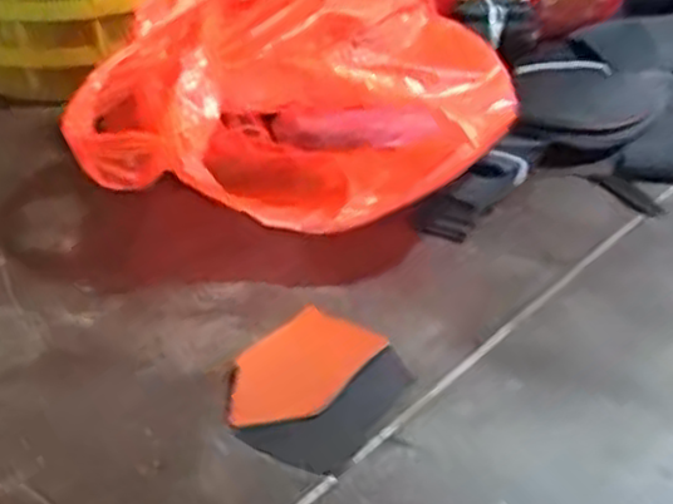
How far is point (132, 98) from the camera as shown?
0.873m

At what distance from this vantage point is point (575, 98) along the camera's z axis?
1.050 meters

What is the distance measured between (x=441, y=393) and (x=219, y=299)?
0.646ft

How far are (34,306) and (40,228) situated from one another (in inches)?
5.25

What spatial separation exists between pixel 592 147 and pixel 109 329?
54.2 cm

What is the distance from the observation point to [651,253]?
82.0 centimetres

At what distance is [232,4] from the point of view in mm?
1078

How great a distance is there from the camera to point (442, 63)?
0.997m

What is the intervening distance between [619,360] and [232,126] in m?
0.444

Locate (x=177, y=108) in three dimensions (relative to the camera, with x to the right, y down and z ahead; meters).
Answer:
(-0.140, -0.127, 0.779)

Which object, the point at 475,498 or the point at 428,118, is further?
the point at 428,118

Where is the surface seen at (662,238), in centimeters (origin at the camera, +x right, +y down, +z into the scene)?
(27.4, -1.0, 84.2)

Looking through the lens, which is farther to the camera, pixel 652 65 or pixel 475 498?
pixel 652 65

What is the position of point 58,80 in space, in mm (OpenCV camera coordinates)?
(-336, -209, 1046)

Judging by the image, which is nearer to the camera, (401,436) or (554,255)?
(401,436)

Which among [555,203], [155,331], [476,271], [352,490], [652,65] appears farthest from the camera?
[652,65]

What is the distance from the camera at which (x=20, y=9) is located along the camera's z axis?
1.041 m

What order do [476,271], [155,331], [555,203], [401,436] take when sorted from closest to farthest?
[401,436] < [155,331] < [476,271] < [555,203]

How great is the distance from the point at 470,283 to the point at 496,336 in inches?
2.85

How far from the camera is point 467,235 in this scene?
31.94 inches

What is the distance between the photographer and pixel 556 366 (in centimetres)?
67.1

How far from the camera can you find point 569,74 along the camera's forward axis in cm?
108.0

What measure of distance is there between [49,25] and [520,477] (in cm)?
76.9
